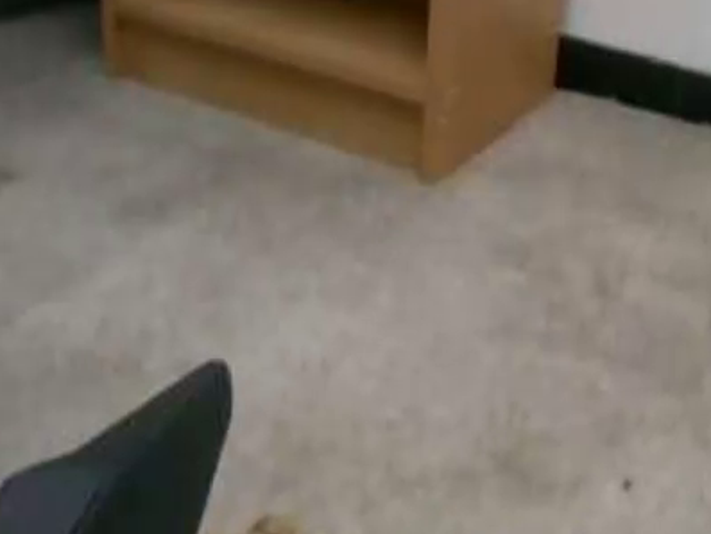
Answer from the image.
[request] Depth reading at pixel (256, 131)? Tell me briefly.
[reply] About 89.8 centimetres from the camera.
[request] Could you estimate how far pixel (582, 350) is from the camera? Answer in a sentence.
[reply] It's roughly 60.4 centimetres from the lens.
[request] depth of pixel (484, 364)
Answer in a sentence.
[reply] The depth is 58.7 centimetres.
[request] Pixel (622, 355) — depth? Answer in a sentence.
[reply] The camera is 60.0 centimetres from pixel (622, 355).
